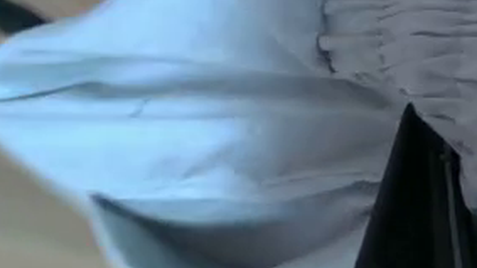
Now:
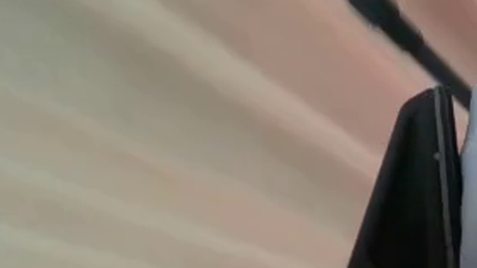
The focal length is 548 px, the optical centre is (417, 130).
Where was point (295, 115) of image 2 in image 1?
out of view
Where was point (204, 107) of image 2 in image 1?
out of view
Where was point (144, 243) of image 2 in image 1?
out of view
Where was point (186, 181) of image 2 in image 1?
out of view
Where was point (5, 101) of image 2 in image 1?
out of view
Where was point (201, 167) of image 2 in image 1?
out of view
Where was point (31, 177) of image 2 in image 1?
out of view
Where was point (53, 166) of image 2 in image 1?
out of view
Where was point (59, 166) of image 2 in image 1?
out of view
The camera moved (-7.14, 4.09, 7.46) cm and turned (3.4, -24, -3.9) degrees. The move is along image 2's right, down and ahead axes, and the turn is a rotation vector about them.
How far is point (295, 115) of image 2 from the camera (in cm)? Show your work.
Match in image 1: out of view, so can't triangulate
Depth ≈ 78.1 cm
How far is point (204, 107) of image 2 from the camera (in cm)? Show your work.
Match in image 1: out of view, so can't triangulate
Depth ≈ 73.2 cm
